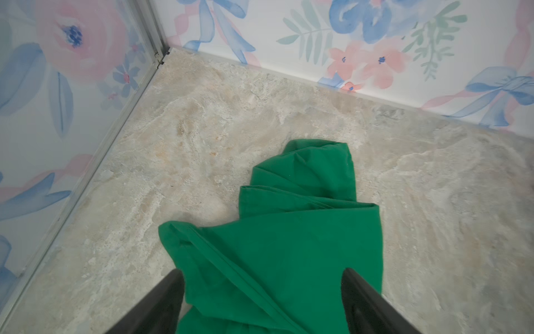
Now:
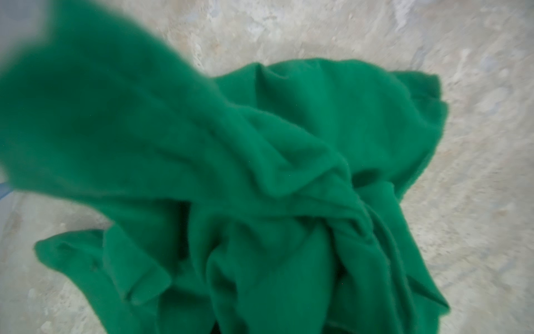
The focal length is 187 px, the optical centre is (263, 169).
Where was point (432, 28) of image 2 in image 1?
[293, 125]
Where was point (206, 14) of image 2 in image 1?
[202, 115]
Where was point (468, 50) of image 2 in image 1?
[307, 133]
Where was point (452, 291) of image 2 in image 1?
hidden
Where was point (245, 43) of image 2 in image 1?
[218, 126]
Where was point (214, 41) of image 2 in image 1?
[204, 125]
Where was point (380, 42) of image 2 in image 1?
[274, 129]
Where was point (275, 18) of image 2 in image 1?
[231, 118]
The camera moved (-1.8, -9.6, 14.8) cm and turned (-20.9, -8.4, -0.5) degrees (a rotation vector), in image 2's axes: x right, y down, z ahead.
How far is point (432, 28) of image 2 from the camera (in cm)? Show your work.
Same point in image 1: (293, 125)
Lens distortion: small, but non-square pixels can throw off triangulation
Depth ≈ 13.4 cm
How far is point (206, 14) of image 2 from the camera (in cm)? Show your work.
Same point in image 1: (202, 115)
Lens distortion: small, but non-square pixels can throw off triangulation
Depth ≈ 14.1 cm
